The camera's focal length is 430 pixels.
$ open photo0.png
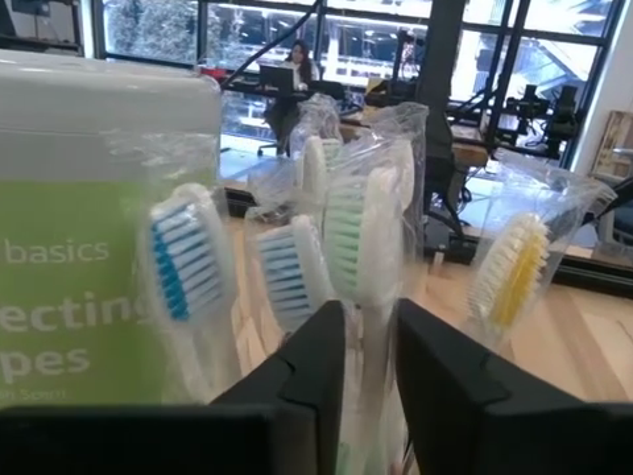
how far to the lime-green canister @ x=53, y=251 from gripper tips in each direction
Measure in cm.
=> left by 9.3 cm, up by 1.0 cm, forward by 2.0 cm
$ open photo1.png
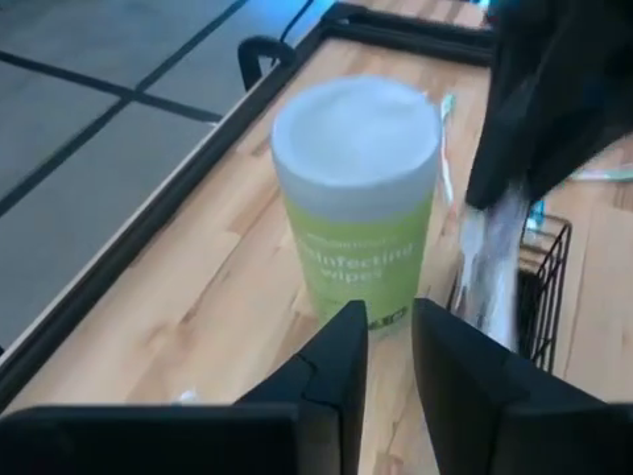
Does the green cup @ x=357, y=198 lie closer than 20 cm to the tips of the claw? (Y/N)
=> Y
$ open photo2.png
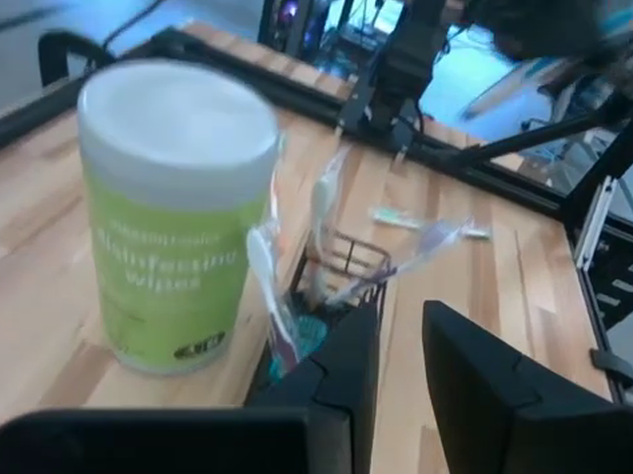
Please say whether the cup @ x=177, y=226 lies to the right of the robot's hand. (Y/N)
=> N
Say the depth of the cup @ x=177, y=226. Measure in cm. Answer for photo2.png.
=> about 23.4 cm
